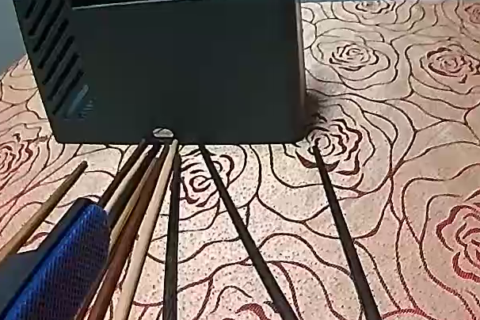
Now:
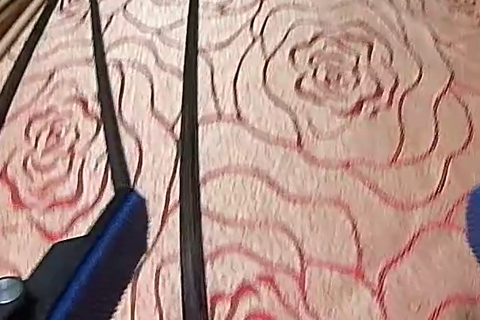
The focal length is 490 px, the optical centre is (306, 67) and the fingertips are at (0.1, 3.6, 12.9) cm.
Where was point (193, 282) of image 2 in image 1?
out of view
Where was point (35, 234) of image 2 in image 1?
out of view
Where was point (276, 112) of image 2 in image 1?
[446, 297]
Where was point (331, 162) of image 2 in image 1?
out of view
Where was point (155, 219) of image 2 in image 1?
out of view
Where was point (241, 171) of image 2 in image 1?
out of view
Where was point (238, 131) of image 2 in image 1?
out of view
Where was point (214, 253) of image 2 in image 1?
out of view
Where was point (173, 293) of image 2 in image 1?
out of view
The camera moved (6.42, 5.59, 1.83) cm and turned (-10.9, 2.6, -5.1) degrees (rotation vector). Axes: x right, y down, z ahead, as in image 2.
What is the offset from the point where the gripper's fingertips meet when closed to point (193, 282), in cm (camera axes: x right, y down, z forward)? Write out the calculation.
Same point in image 1: out of view, so can't triangulate
Depth by eye ≈ 14.6 cm
Right of the camera ≈ -3.7 cm
Down from the camera ≈ 7.0 cm
From the fingertips = (right, down, depth) - fingertips = (-3.7, 7.0, 14.6) - (0.1, 3.6, 12.9) = (-3.8, 3.4, 1.7) cm
Between the fingers? no
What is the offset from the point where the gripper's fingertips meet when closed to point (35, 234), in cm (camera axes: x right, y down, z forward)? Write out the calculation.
Same point in image 1: out of view, so can't triangulate
Depth by eye ≈ 15.6 cm
Right of the camera ≈ -10.2 cm
Down from the camera ≈ 6.3 cm
From the fingertips = (right, down, depth) - fingertips = (-10.2, 6.3, 15.6) - (0.1, 3.6, 12.9) = (-10.3, 2.7, 2.7) cm
Between the fingers? no
